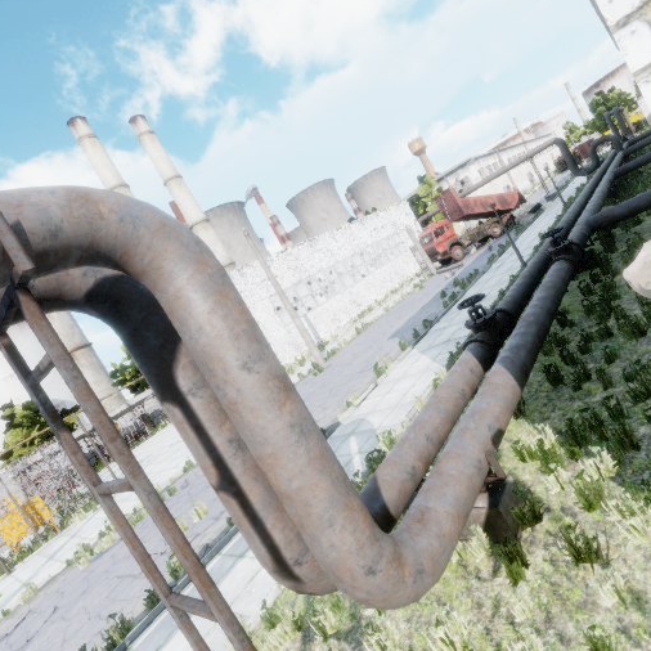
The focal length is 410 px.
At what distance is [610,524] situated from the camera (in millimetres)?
4428

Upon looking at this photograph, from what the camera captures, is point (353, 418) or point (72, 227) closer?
point (72, 227)

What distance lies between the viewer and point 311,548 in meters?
3.59

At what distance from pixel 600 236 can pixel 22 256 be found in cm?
1817

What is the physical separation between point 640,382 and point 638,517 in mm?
2555

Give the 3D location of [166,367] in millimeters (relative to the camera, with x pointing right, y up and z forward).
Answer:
(-1481, -377, 4051)

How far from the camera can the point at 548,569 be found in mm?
4409

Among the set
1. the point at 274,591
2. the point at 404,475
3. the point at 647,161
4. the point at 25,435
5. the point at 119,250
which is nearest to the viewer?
the point at 119,250

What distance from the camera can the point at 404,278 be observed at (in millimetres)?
41826

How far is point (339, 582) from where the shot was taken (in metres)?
3.58

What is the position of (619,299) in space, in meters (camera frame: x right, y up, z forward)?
(7.14, 0.65, 9.42)

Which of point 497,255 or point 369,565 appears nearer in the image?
point 369,565

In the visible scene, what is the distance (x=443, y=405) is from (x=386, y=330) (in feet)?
54.1

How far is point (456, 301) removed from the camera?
19313 millimetres

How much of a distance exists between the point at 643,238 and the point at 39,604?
822 inches

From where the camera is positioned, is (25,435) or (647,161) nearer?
(647,161)

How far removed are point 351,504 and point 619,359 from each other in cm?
633

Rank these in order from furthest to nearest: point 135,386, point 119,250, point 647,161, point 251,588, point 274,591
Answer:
point 135,386 > point 647,161 > point 251,588 > point 274,591 > point 119,250

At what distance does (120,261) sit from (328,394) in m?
14.1

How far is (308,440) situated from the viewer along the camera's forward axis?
3.48 meters

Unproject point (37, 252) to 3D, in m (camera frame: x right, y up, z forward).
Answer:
(-1.80, 0.47, 2.73)

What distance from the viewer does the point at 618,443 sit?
5133 mm

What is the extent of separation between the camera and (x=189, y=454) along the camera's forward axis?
68.5 feet
